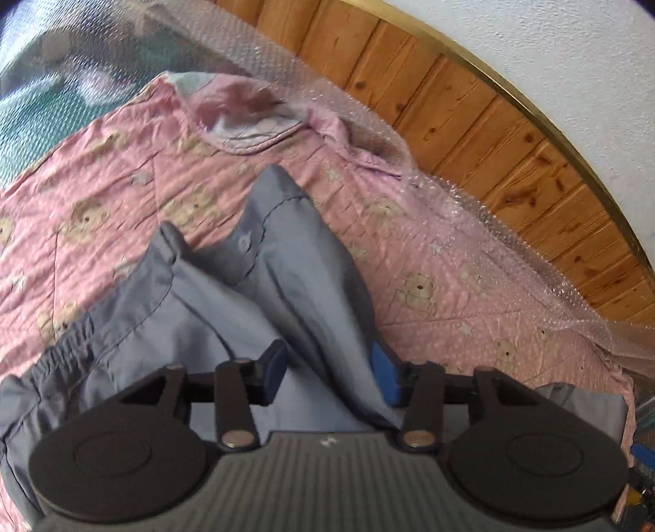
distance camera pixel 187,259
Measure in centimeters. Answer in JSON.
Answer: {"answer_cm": 22.8}
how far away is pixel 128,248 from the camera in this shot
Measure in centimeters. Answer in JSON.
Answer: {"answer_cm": 24.6}
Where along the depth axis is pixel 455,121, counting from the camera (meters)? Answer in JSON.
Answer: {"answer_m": 0.351}
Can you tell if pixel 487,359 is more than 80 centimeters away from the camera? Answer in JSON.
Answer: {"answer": false}
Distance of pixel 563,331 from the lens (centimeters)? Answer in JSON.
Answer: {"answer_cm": 45.6}
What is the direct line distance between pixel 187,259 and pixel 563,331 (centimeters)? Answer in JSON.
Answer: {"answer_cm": 62.6}
